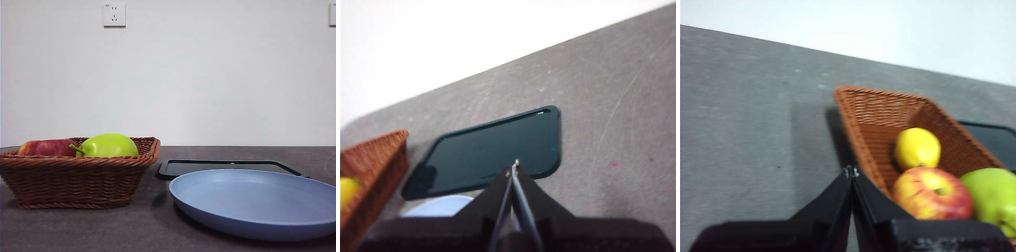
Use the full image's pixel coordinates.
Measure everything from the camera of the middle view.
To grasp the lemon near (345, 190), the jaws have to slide left.
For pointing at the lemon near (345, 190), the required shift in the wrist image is down.
